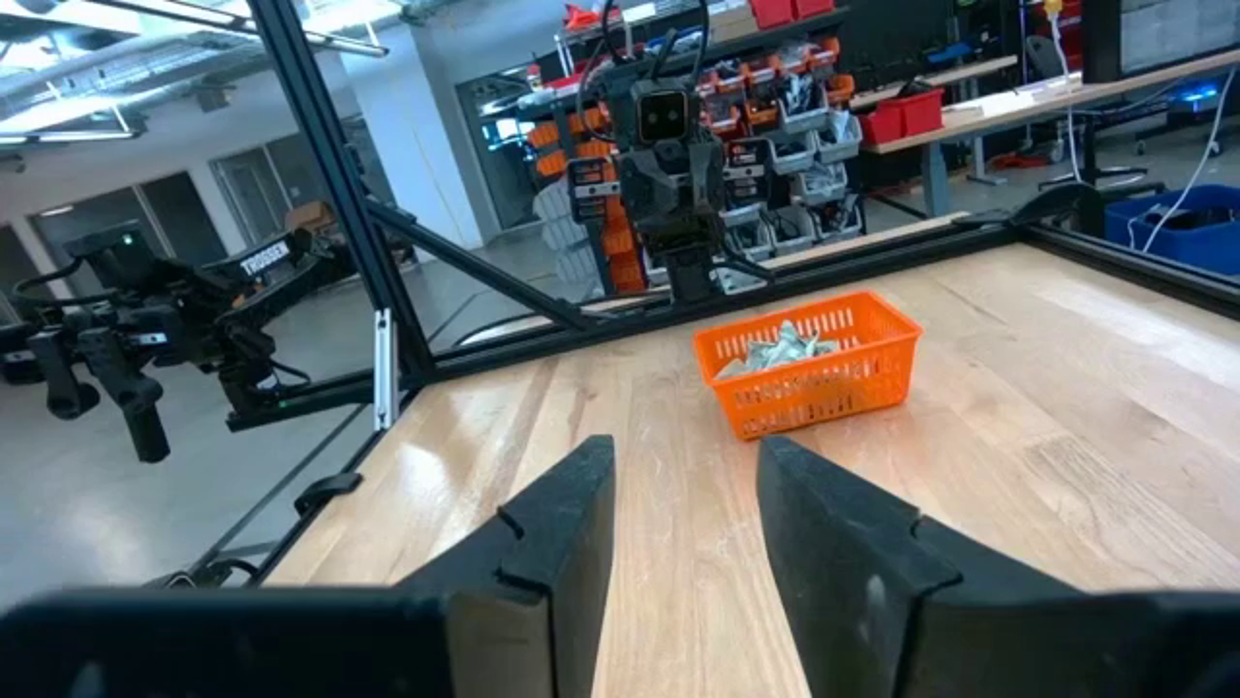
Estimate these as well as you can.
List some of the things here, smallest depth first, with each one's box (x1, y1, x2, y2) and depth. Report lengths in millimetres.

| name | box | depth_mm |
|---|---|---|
| orange plastic basket | [694, 291, 922, 440] | 432 |
| red plastic bin | [880, 89, 944, 138] | 2047 |
| gray storage bin | [816, 116, 862, 163] | 2073 |
| orange storage bin | [827, 74, 854, 105] | 2091 |
| gray storage bin | [792, 163, 847, 207] | 2156 |

